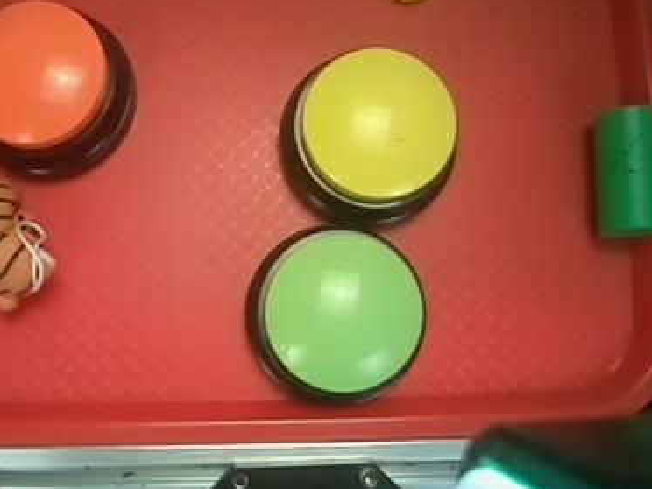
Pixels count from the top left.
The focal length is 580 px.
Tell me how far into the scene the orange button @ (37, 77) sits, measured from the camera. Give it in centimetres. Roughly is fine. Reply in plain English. Maybe 26 cm.
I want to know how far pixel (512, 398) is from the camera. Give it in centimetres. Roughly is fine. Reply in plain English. Looks like 30 cm.
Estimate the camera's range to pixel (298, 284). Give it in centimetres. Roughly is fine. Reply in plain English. Around 26 cm.
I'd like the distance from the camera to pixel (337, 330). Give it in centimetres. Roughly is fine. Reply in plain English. I'd estimate 26 cm.
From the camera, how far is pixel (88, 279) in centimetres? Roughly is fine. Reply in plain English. The camera is 28 cm from pixel (88, 279).
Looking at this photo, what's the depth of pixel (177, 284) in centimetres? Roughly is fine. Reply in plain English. That's 28 cm.
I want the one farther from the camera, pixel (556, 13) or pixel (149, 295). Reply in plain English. Farther: pixel (556, 13)
